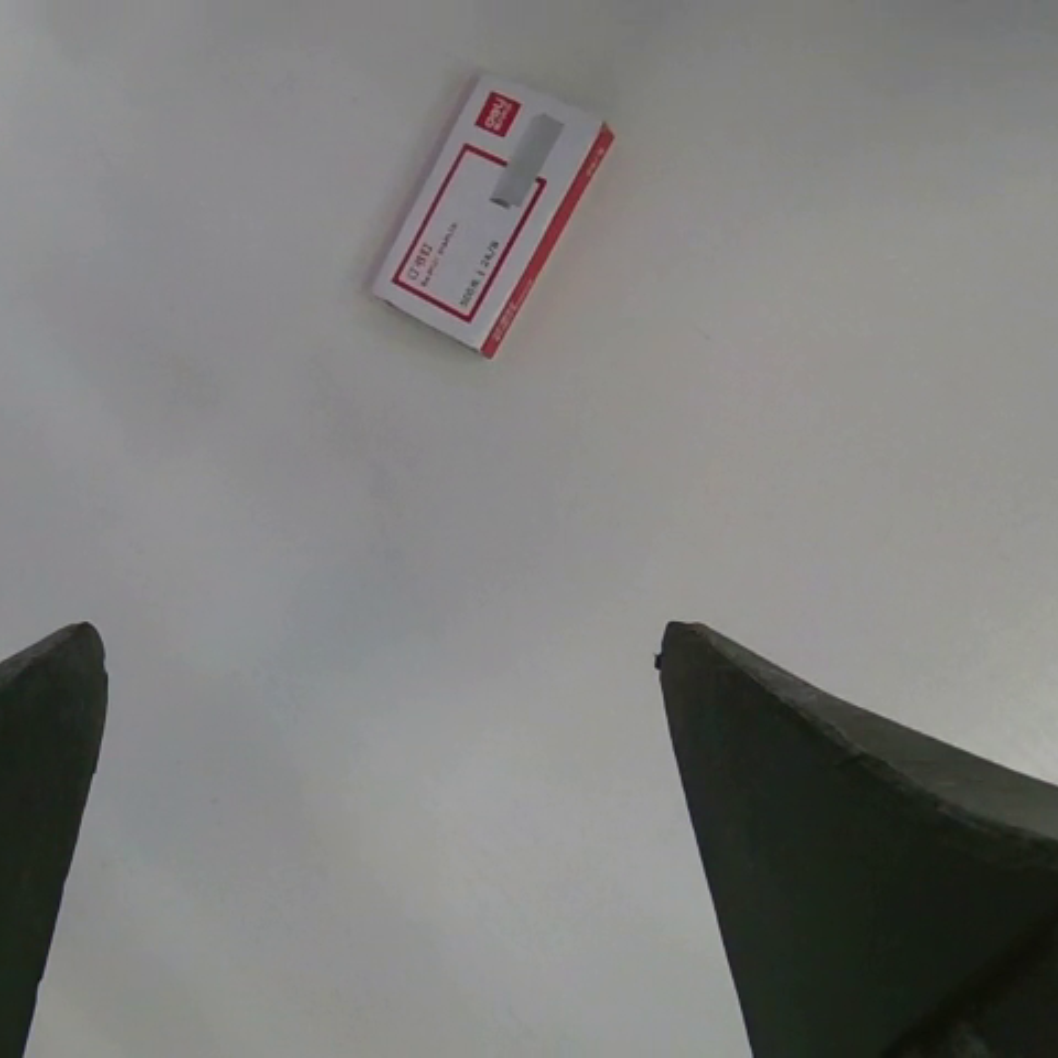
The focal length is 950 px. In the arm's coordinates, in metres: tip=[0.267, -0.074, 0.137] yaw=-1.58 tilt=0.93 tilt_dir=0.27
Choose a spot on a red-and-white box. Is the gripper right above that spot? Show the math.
Red-and-white box: pixel (527, 148)
Going straight down, the gripper lands at: (541, 597)
Offset right in the picture ≈ -0.001 m
Offset up in the picture ≈ 0.122 m
Picture right, in the arm's axes = (cos(yaw), sin(yaw)) = (cos(-1.58), sin(-1.58)) = (-0.009, -1.000)
Picture up, in the arm's axes = (-sin(yaw), cos(yaw)) = (1.000, -0.009)
Move = offset right * picture right + offset up * picture up = -0.001 * (-0.009, -1.000) + 0.122 * (1.000, -0.009) = (0.122, 0.000) m
Target = tip + move = (0.267, -0.074) + (0.122, 0.000) = (0.389, -0.074) m
Length of the move = sqrt(0.122^2 + 0.000^2) = 0.122 m
Lined up (within 0.02 m)? 0.122 >= 0.02, so no
